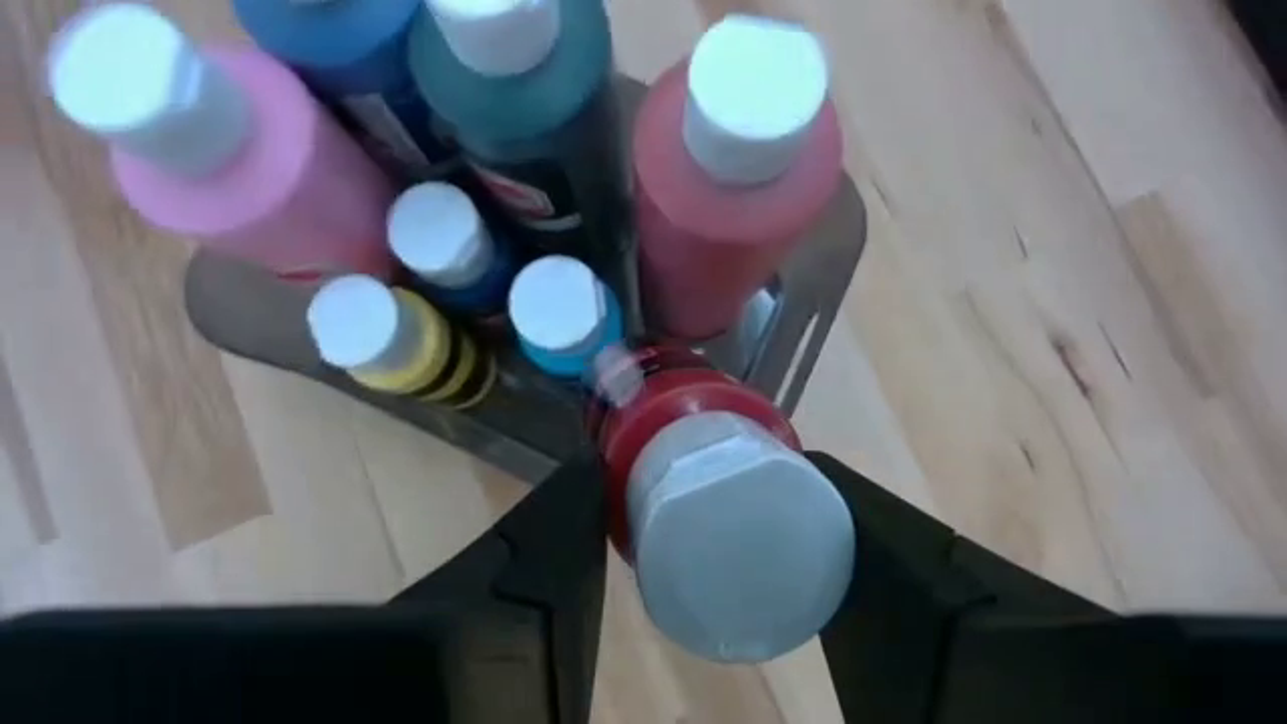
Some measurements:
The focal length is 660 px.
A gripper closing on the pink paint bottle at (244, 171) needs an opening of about 5 centimeters.
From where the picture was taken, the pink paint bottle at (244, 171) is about 15 centimeters away.
